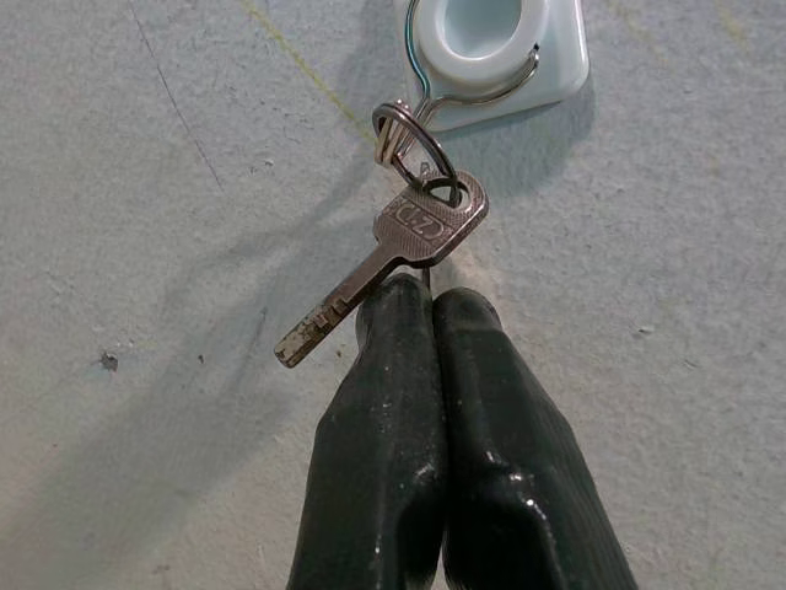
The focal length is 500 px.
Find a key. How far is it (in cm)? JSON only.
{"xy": [419, 228], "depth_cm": 11.2}
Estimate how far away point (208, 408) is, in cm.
16.1
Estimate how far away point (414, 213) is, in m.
0.114
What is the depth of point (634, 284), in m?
0.108
